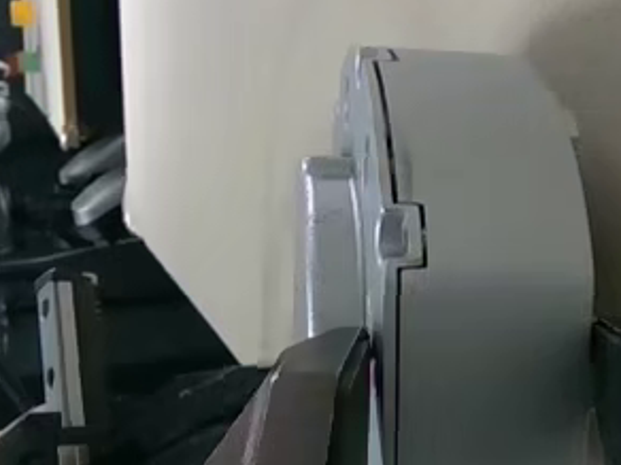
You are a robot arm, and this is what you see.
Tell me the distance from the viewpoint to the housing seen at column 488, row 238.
9.2 centimetres

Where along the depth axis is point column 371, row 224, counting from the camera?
9.8 centimetres

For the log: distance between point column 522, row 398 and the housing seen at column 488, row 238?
1.9 centimetres

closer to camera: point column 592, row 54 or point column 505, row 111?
Point column 505, row 111

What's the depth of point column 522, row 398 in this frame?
9.4 centimetres

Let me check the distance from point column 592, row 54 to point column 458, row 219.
5.7 centimetres

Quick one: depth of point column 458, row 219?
9.3 centimetres

